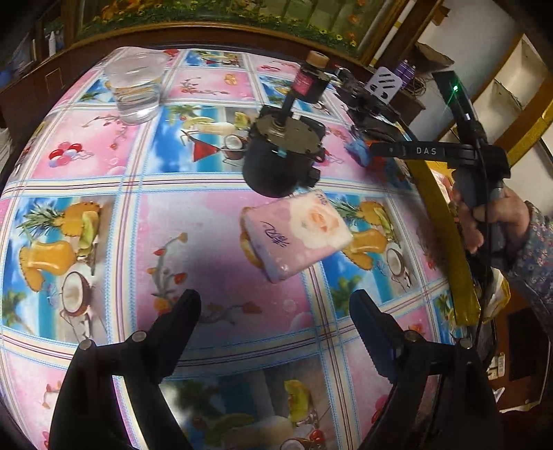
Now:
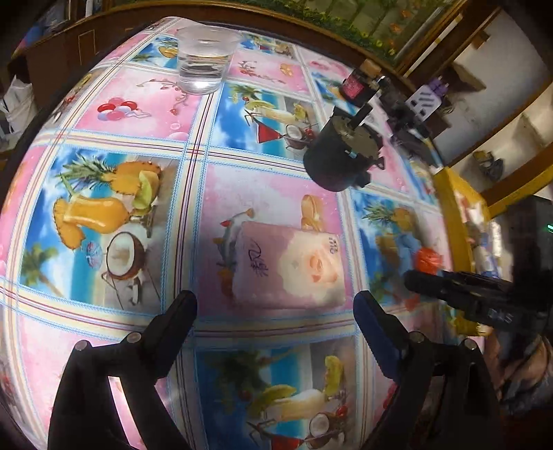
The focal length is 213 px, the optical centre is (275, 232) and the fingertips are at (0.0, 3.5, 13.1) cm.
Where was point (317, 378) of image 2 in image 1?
[278, 404]
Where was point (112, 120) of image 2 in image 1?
[60, 166]
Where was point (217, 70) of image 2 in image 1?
[148, 96]
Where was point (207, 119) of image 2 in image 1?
[143, 148]
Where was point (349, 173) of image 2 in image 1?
[287, 174]
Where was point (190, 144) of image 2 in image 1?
[126, 177]
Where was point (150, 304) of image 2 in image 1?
[99, 337]
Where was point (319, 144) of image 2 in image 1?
[250, 149]
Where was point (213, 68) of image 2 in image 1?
[143, 95]
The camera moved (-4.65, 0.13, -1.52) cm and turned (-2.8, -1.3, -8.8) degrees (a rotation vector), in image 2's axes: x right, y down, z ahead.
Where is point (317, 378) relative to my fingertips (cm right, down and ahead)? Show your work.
Match in image 1: (278, 404)
Lens distortion: too large to triangulate
Depth by eye ≈ 13.6 cm
Right of the camera ≈ 3.3 cm
Down from the camera ≈ 11.3 cm
Offset = (right, down, depth) - fingertips = (3.3, 11.3, 13.6) - (0.0, 3.5, 13.1) = (3.3, 7.8, 0.5) cm
Between the fingers? no
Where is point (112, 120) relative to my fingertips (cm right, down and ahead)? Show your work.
Match in image 1: (60, 166)
Lens distortion: too large to triangulate
Depth by eye ≈ 14.1 cm
Right of the camera ≈ -16.1 cm
Down from the camera ≈ -11.0 cm
Offset = (right, down, depth) - fingertips = (-16.1, -11.0, 14.1) - (0.0, 3.5, 13.1) = (-16.1, -14.5, 1.0) cm
Between the fingers? no
